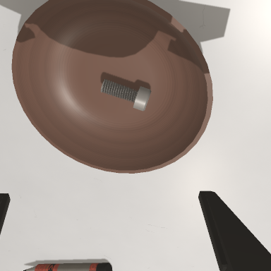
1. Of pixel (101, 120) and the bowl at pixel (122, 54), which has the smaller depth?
That would be the bowl at pixel (122, 54).
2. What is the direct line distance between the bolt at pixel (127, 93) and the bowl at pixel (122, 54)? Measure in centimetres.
Best guess: 2.6 centimetres.
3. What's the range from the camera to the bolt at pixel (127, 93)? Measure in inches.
Its depth is about 8.4 inches.
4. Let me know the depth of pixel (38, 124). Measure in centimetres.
23.0 centimetres or so.
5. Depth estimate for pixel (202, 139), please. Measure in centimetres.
Somewhere near 24.1 centimetres.
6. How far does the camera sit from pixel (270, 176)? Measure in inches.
9.8 inches from the camera.
